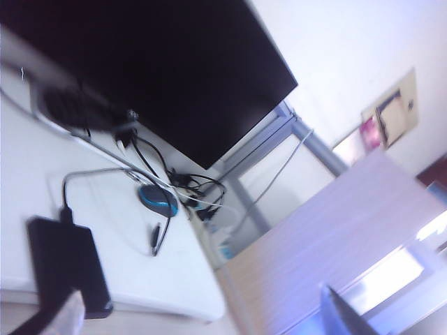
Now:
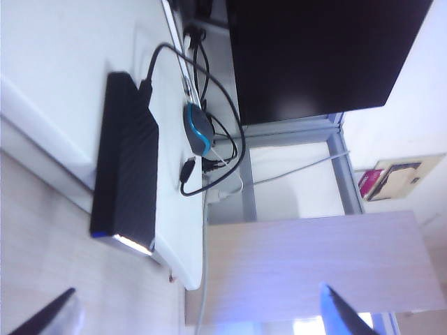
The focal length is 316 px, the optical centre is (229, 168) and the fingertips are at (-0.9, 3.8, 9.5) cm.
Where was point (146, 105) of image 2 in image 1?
[71, 223]
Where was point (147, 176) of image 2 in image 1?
[86, 265]
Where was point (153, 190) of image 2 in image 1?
[97, 271]
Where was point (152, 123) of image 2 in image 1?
[82, 231]
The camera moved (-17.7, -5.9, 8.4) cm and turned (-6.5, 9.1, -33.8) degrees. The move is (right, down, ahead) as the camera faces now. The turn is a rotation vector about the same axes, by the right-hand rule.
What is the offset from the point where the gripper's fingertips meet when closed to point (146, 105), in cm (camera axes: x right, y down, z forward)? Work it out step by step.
Match in image 1: (71, 223)
Lens distortion: small
With the camera's turn undone = (71, 223) rotated by (6.5, -9.1, 33.8) degrees = (10, 70)
Parallax in x = 10 - 146 = -136 px
Pixels from centre = 10 - 229 = -219 px
Depth = (focal length * move right - pixels from centre * move ahead) / parallax = (316 * (-17.7) - (-219) * 8.4) / (-136) = (-5593.2 - (-1839.6)) / (-136) = -3753.6 / (-136) = 27.6 cm
Right of the camera = (x - centre x) * depth / focal length = (146 - 229) * 27.6 / 316 = -7.2 cm
Down from the camera = (y - centre y) * depth / focal length = (105 - 168) * 27.6 / 316 = -5.5 cm
Offset = (right, down, depth) - fingertips = (-7.2, -5.5, 27.6) - (-0.9, 3.8, 9.5) = (-6.3, -9.3, 18.1) cm
Between the fingers? no
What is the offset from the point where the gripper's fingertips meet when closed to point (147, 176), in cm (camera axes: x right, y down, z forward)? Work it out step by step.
Match in image 1: (86, 265)
Lens distortion: small
With the camera's turn undone = (86, 265) rotated by (6.5, -9.1, 33.8) degrees = (2, 118)
Parallax in x = 2 - 147 = -145 px
Pixels from centre = 2 - 229 = -227 px
Depth = (focal length * move right - pixels from centre * move ahead) / parallax = (316 * (-17.7) - (-227) * 8.4) / (-145) = (-5593.2 - (-1906.8)) / (-145) = -3686.4 / (-145) = 25.4 cm
Right of the camera = (x - centre x) * depth / focal length = (147 - 229) * 25.4 / 316 = -6.6 cm
Down from the camera = (y - centre y) * depth / focal length = (176 - 168) * 25.4 / 316 = 0.6 cm
Offset = (right, down, depth) - fingertips = (-6.6, 0.6, 25.4) - (-0.9, 3.8, 9.5) = (-5.7, -3.2, 15.9) cm
Between the fingers? no
